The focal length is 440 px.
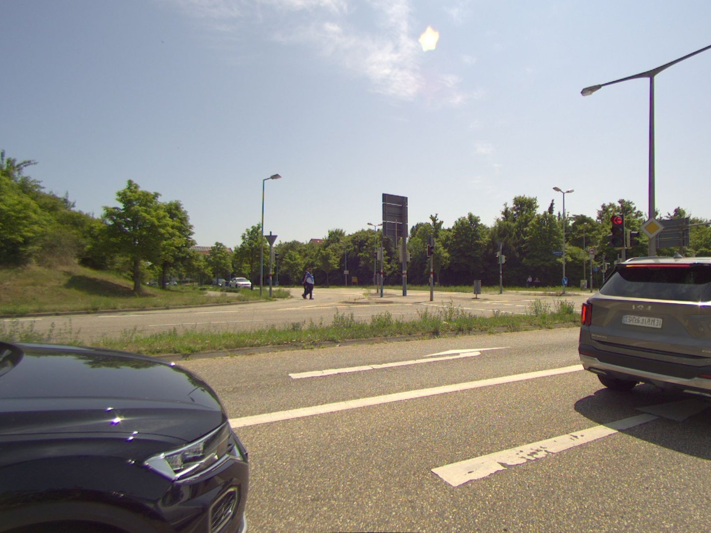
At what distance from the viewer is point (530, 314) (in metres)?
12.7

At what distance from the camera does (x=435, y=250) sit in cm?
5822

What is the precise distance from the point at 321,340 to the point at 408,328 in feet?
7.56

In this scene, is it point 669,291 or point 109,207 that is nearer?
point 669,291

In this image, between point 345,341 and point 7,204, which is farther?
point 7,204

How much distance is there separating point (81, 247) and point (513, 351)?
30.2 meters

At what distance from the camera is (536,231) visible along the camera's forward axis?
186ft

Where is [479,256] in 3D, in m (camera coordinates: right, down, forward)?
(17.42, -1.38, 60.55)

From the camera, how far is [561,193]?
3155 cm

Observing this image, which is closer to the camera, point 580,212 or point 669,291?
point 669,291

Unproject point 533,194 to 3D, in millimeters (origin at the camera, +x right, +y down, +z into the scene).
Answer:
(27847, -10764, 67052)

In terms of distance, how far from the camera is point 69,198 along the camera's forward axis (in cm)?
4051

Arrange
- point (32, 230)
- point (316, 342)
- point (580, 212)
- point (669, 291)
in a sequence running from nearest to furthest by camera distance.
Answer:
point (669, 291)
point (316, 342)
point (32, 230)
point (580, 212)

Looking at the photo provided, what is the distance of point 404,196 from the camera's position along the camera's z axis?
100 ft

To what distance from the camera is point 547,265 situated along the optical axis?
56758mm

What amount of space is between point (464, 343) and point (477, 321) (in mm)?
2336

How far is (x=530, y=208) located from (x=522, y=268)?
1341 centimetres

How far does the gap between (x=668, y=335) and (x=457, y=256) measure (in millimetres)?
56710

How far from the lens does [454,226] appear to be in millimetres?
62719

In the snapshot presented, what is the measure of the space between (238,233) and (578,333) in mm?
40870

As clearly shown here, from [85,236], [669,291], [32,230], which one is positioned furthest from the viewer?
[85,236]

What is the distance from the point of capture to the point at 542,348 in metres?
8.28

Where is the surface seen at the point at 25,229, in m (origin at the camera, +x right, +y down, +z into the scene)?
(-16.40, -1.77, 22.61)
